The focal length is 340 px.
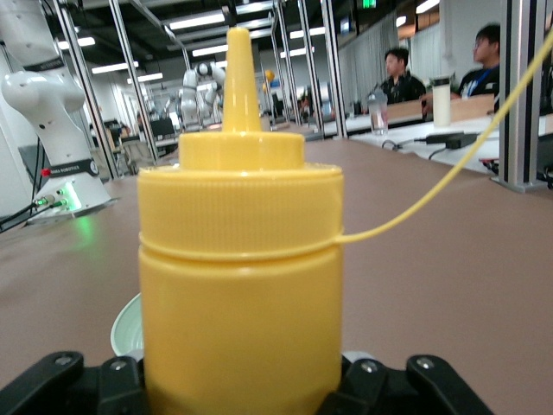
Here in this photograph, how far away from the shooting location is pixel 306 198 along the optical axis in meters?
0.085

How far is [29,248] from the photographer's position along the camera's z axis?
0.711 metres

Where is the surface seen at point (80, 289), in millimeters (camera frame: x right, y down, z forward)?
(-275, 112, 461)

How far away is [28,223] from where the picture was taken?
952 millimetres

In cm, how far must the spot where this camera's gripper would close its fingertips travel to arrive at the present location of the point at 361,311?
17.0

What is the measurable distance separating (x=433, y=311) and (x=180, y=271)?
0.270 m

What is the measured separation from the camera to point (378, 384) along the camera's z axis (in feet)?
0.331

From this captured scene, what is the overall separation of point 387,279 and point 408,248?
0.078 metres

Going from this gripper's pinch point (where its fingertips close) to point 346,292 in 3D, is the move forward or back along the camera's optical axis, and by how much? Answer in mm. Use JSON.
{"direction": "forward", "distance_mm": 176}

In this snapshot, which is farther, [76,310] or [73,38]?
[73,38]

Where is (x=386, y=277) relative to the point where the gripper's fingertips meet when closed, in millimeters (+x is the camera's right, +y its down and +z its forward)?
(126, 13, 192)

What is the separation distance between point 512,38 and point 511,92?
0.081 m

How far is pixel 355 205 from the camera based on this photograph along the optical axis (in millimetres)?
606

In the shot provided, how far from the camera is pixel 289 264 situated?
0.085 metres

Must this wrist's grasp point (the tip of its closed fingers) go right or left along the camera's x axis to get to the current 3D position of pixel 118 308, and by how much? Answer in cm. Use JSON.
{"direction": "left", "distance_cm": 17.7}

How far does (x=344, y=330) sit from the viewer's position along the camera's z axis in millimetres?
285

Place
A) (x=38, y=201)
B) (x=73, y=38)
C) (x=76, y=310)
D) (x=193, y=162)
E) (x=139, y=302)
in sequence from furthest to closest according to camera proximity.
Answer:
(x=73, y=38) → (x=38, y=201) → (x=76, y=310) → (x=139, y=302) → (x=193, y=162)

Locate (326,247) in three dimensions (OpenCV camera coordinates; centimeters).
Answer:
(1.3, 1.1, 9.2)

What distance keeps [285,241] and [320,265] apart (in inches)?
0.53

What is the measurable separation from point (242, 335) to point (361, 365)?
1.98 inches

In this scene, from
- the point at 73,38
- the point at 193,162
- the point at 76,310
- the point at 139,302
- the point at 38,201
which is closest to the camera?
the point at 193,162

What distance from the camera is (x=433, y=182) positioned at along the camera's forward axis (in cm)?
65.8

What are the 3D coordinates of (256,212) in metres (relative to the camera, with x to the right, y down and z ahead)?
(-0.005, 0.001, 0.081)

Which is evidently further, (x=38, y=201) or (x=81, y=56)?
(x=81, y=56)

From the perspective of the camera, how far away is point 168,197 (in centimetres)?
8.2

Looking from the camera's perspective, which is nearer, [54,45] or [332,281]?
[332,281]
